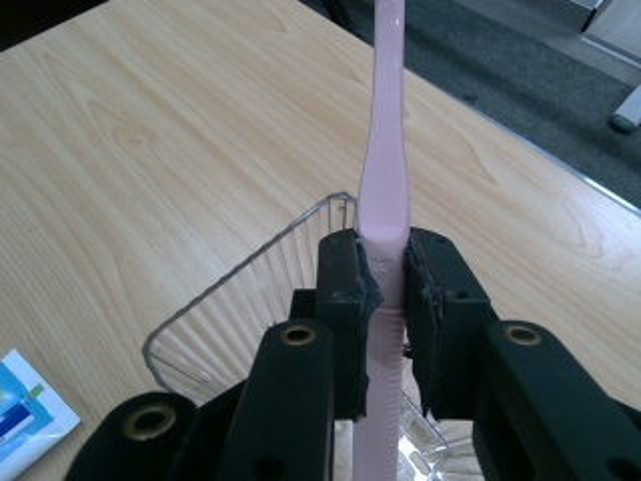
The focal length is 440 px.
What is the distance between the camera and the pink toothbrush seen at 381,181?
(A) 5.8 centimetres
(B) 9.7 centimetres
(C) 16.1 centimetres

(B) 9.7 centimetres

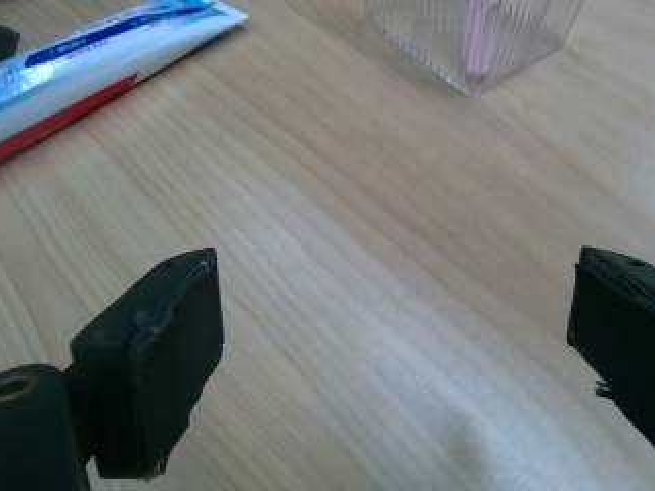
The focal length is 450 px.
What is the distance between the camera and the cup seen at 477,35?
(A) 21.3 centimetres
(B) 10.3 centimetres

(A) 21.3 centimetres

